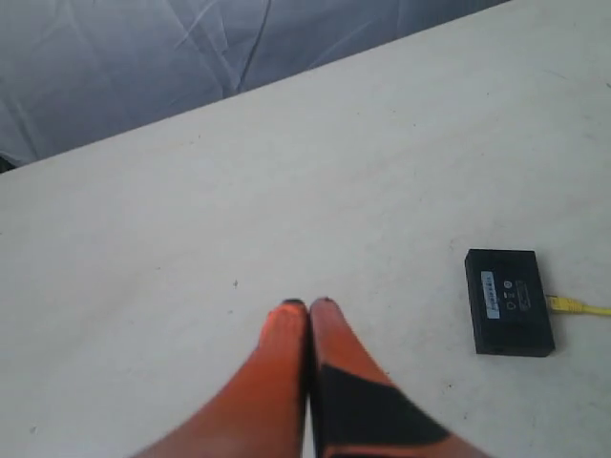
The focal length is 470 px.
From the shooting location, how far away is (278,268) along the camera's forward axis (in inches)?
16.92

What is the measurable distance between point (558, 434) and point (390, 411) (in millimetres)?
345

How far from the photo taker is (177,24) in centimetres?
56.2

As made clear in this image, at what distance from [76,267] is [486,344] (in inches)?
14.40

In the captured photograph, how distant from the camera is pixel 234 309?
41.1 centimetres

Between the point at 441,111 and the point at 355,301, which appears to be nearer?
the point at 355,301

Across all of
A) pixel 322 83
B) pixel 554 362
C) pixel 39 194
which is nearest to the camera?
pixel 554 362

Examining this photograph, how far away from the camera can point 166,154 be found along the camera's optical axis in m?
0.517

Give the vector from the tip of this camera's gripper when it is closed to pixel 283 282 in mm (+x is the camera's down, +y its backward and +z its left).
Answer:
(36, -302, 21)

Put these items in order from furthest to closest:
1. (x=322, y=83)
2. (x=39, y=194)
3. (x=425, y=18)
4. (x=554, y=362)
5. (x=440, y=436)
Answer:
(x=425, y=18) → (x=322, y=83) → (x=39, y=194) → (x=554, y=362) → (x=440, y=436)

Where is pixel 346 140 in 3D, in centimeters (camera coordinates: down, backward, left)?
(-7.3, -50.9, -4.5)

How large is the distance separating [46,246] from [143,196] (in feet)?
0.334

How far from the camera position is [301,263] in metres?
0.431

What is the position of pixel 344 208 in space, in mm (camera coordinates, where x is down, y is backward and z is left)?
(1, -461, -39)

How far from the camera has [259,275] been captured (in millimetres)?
428

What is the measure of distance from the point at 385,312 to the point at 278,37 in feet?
1.315

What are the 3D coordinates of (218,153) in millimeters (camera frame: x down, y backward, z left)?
(-60, -513, 94)

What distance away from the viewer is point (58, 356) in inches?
15.73

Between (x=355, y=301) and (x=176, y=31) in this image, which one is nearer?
(x=355, y=301)

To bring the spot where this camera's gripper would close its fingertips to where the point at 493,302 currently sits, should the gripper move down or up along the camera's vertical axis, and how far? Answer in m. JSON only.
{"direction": "down", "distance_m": 0.043}

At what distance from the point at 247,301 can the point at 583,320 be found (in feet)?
0.912

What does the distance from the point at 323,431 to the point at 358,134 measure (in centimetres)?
45.3

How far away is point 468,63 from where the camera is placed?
1.844 ft

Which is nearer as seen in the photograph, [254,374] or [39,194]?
[254,374]

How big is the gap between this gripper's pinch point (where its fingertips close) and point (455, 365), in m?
0.294

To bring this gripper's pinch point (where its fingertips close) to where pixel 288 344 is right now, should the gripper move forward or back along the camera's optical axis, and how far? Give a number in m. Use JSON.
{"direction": "back", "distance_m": 0.028}

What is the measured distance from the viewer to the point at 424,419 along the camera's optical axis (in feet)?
0.229
